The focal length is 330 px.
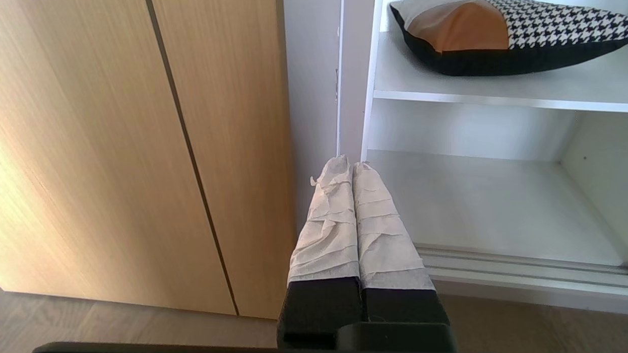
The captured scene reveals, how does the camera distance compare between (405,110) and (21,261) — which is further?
(405,110)

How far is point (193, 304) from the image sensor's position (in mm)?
847

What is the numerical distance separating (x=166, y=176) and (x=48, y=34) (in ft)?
0.799

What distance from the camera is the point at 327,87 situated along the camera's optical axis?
59.1 centimetres

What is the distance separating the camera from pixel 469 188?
117.0 centimetres

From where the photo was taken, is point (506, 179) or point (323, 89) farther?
point (506, 179)

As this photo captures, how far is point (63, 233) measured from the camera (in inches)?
27.75

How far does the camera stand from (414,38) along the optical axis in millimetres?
794

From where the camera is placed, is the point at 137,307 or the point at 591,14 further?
the point at 137,307

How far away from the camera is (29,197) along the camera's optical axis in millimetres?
642

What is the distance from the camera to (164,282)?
2.564 ft

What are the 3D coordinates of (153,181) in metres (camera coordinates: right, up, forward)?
(-0.278, -0.009, 0.569)

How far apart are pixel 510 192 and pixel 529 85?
551 millimetres

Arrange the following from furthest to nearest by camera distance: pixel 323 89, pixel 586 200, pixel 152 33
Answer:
pixel 586 200
pixel 323 89
pixel 152 33

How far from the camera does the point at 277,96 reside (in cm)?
44.9

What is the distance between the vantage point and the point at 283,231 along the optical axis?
62.0 cm

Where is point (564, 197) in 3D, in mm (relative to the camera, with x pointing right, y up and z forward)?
(871, -72, 1122)

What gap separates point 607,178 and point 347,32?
1.026 metres

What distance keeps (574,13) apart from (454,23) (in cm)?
24.5

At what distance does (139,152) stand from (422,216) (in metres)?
0.848

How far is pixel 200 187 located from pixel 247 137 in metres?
0.144

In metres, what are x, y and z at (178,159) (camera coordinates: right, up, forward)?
(-0.219, 0.027, 0.533)

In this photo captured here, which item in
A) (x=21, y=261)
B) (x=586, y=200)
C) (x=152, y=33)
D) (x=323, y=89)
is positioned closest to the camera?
(x=152, y=33)
